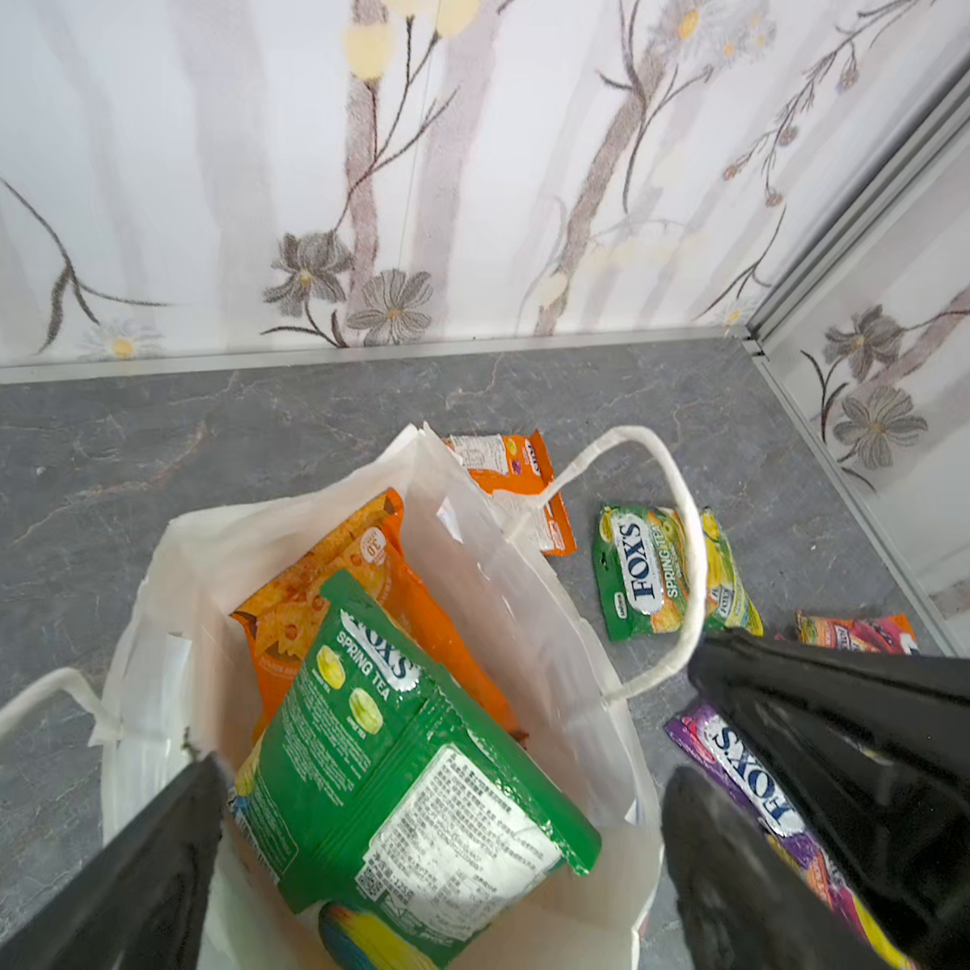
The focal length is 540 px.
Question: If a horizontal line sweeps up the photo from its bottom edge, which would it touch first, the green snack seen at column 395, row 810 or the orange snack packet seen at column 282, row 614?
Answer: The green snack.

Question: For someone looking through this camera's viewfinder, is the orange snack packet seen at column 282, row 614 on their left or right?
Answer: Left.

